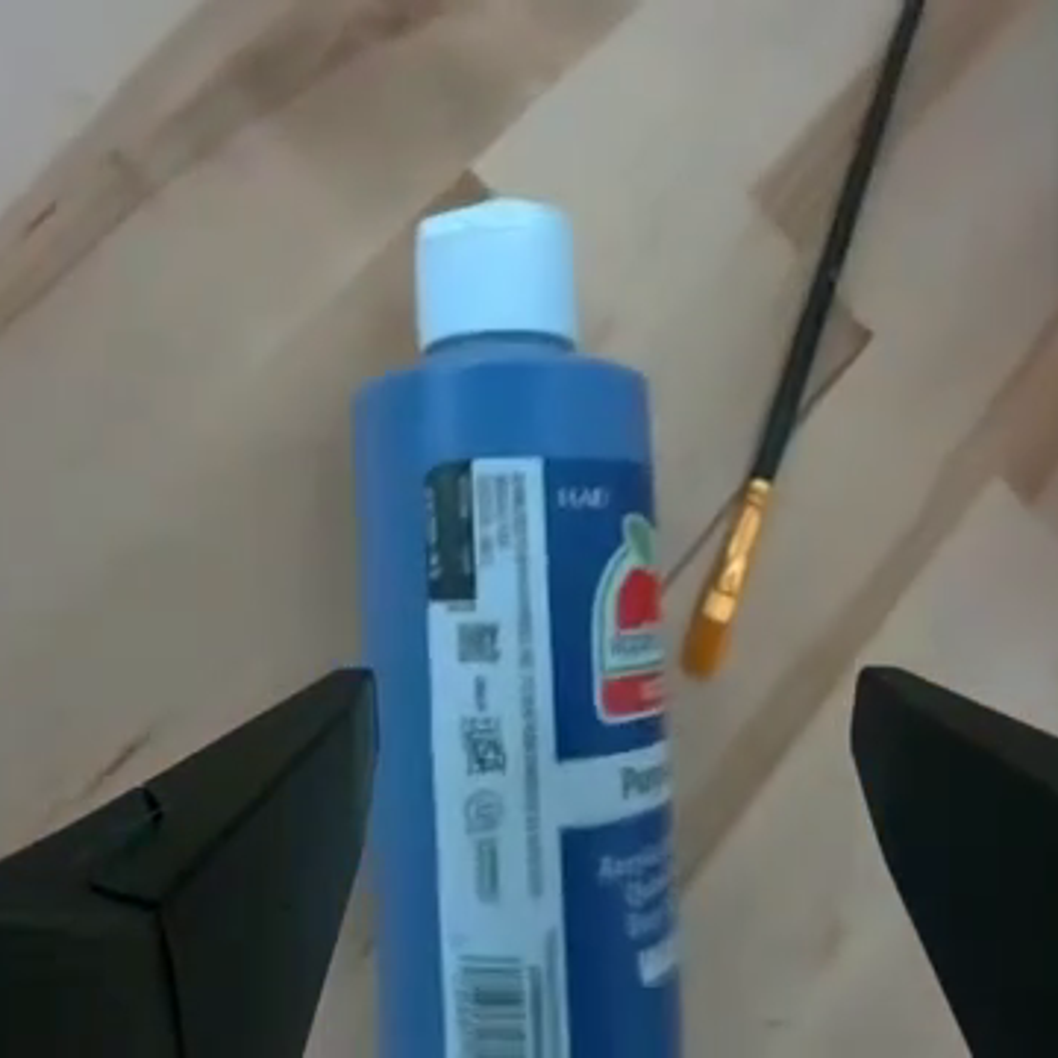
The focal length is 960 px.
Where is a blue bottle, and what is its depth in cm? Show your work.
Position in the image: (504, 430)
Edge pixels: (365, 638), (659, 625)
Apparent size = √((659 − 365)² + (638 − 625)²) = 294 px
True size ≈ 4.4 cm
Depth = focal length × true size / apparent size = 960 × 4.4 / 294 = 14.4 cm
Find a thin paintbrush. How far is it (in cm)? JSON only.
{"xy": [706, 645], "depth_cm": 19.4}
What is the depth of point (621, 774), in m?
0.137
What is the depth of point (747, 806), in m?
0.195
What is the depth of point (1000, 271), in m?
0.224
